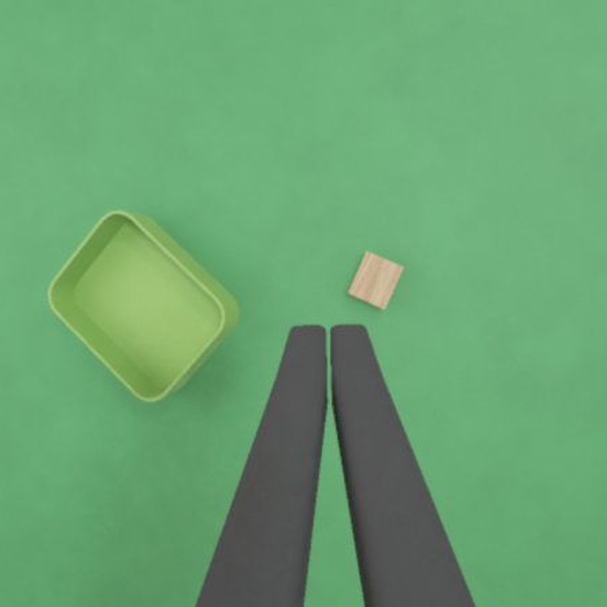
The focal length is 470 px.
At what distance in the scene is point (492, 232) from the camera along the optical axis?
33.1 cm

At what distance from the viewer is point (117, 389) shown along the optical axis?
1.316 ft

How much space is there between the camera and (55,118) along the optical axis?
1.297ft

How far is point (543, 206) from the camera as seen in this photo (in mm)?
322

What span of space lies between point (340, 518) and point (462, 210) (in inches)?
9.76

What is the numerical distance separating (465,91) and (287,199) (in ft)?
0.489

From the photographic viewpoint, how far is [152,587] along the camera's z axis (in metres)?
0.407

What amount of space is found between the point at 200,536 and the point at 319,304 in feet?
0.698

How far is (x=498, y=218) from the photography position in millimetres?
329

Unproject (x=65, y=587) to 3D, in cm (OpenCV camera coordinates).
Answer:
(-20.5, 24.3, 42.5)

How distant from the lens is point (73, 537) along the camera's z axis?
16.53 inches

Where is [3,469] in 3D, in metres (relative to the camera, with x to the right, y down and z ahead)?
(-0.263, 0.145, 0.430)

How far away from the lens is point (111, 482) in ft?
1.340

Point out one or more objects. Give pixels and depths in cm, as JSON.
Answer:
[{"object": "tray", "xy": [143, 304], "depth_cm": 38.7}, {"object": "block", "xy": [376, 280], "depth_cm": 33.6}]
